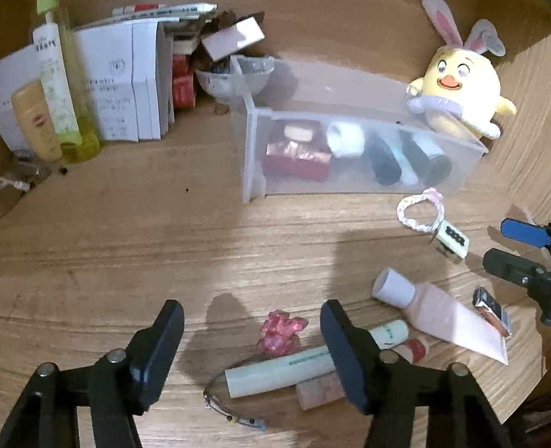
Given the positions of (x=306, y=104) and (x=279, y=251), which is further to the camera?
(x=306, y=104)

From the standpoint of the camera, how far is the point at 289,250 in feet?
0.590

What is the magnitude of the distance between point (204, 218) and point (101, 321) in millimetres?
104

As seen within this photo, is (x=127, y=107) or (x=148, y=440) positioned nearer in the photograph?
(x=148, y=440)

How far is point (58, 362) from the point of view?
99mm

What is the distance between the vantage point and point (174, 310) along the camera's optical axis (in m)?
0.093

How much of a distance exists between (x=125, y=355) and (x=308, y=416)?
9.9 cm

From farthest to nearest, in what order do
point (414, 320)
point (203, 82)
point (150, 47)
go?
point (203, 82) > point (150, 47) > point (414, 320)

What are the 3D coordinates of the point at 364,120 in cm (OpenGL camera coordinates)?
(6.4, 7.3, -16.8)

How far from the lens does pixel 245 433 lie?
0.099 m

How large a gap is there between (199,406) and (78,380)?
0.072 meters

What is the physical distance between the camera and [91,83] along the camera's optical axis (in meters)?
0.189

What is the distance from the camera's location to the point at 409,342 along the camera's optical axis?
130mm

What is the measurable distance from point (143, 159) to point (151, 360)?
0.217 m

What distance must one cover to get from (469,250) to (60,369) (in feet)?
1.127

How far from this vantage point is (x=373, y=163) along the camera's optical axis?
0.203 metres

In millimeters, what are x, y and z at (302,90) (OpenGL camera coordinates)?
(37, 165, -294)

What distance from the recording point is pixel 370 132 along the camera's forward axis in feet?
0.573

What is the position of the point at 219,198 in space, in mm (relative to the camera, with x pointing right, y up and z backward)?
(-45, 20, -205)

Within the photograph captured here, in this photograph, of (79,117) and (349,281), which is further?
(79,117)

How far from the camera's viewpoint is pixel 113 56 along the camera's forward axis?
174mm

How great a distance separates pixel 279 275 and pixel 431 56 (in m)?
0.516

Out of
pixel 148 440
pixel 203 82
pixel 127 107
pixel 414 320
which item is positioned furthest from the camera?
pixel 203 82
